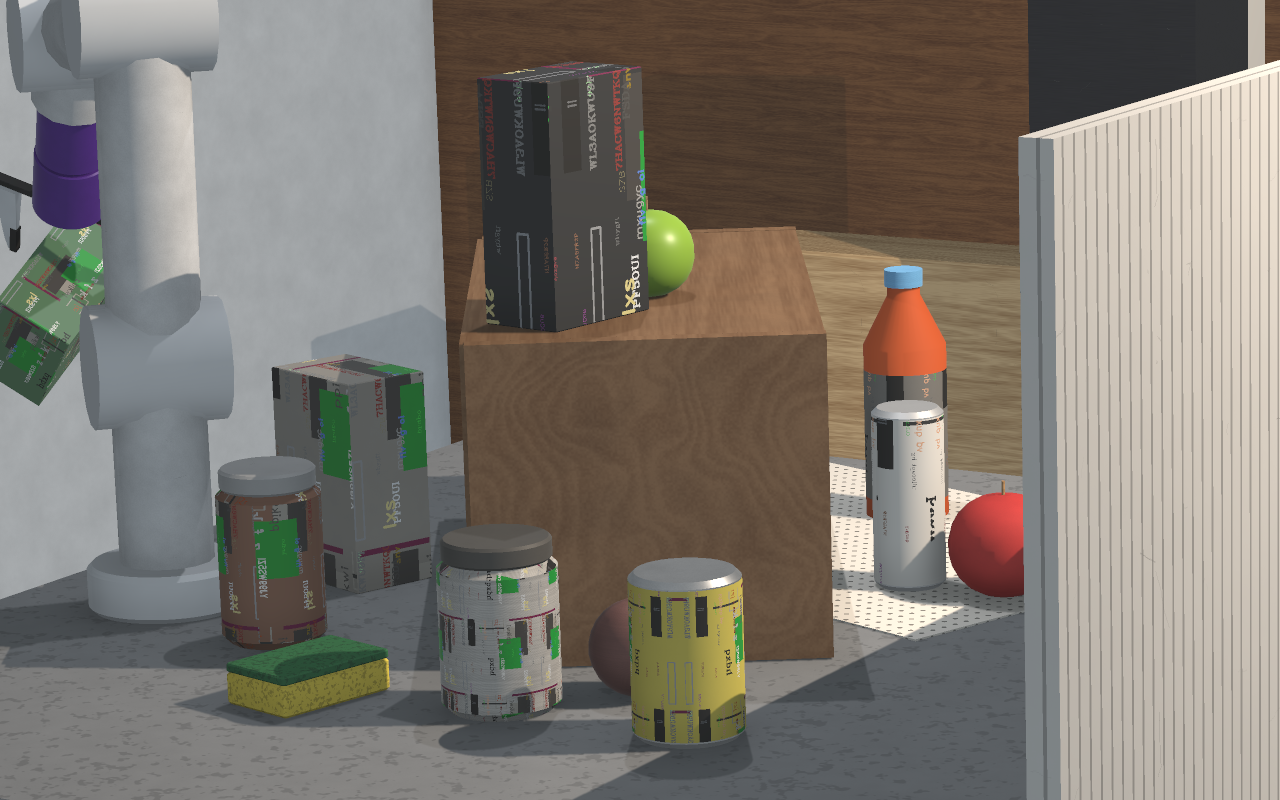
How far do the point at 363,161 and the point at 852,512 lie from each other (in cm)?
328.1

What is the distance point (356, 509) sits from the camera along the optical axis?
9.887ft

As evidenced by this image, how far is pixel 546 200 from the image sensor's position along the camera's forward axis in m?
2.780

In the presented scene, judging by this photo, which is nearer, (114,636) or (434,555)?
(114,636)

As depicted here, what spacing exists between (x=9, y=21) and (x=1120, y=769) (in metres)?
1.364

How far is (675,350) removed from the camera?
276.1cm

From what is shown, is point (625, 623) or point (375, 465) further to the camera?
point (375, 465)

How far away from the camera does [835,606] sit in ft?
9.651

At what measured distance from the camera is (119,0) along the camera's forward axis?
112.66 inches

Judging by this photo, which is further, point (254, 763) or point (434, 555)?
point (434, 555)

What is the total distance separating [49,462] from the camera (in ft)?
19.521

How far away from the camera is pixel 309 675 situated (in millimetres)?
2714

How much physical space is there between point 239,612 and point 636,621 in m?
0.388

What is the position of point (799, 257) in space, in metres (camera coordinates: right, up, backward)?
(0.120, 0.107, -3.062)

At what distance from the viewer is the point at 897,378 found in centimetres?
316.6

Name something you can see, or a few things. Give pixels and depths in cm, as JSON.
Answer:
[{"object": "sponge", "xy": [308, 676], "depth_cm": 271.3}]

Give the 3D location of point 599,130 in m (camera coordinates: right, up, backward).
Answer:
(-0.028, 0.186, -2.808)

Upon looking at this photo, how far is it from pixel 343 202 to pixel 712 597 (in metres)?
3.861
